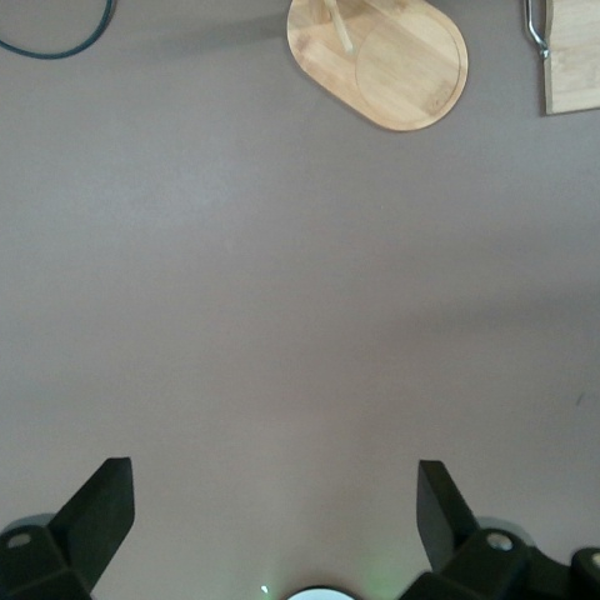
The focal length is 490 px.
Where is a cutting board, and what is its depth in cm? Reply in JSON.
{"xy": [403, 78], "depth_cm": 55.7}
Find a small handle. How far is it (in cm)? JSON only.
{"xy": [541, 44], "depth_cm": 54.2}
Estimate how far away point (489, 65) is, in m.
0.557
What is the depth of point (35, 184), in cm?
61.4
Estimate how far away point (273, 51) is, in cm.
56.8
